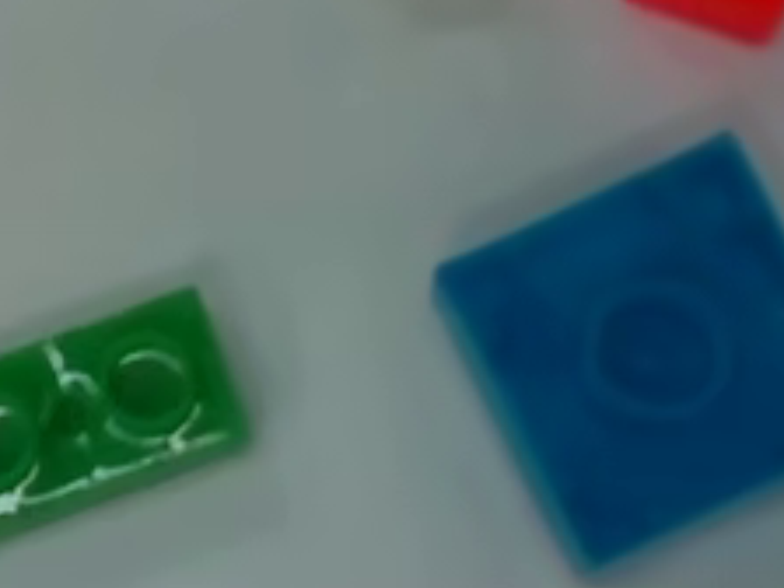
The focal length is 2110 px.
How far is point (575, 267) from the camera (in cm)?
20.3
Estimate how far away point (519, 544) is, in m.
0.207
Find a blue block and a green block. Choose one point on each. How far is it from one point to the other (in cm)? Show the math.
Blue block: at (656, 344), depth ≈ 20.1 cm
Green block: at (117, 404), depth ≈ 20.1 cm
Gap in the image plane ≈ 5.1 cm
Depth gap = 20.1 - 20.1 = 0.0 cm
Total distance = √(gap in the image plane² + depth gap²) = √(5.1² + 0.0²) = 5.1 cm
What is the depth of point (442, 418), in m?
0.210
